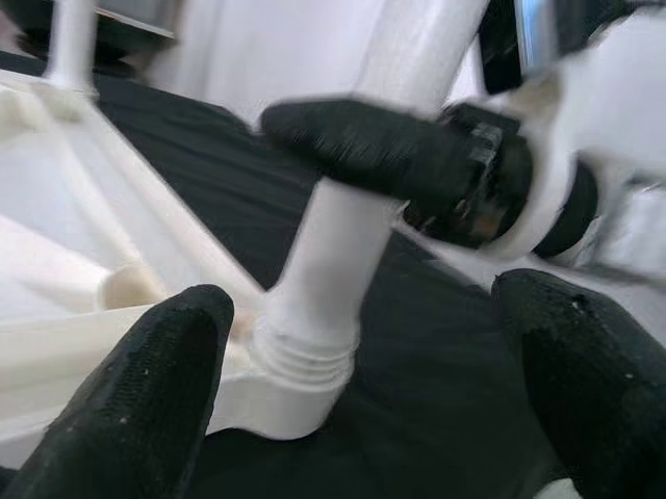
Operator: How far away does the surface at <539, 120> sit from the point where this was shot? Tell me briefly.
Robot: The range from the camera to the surface at <539, 120> is 167 millimeters.
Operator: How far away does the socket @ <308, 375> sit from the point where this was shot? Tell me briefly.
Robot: The range from the camera to the socket @ <308, 375> is 192 millimeters.
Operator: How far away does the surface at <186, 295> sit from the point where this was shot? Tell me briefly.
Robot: The range from the camera to the surface at <186, 295> is 88 millimeters.
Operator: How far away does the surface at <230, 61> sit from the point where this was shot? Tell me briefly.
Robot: The range from the camera to the surface at <230, 61> is 834 millimeters.
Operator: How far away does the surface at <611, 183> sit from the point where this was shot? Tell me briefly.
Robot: The range from the camera to the surface at <611, 183> is 180 millimeters.
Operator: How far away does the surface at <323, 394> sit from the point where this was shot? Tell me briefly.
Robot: The range from the camera to the surface at <323, 394> is 198 millimeters.
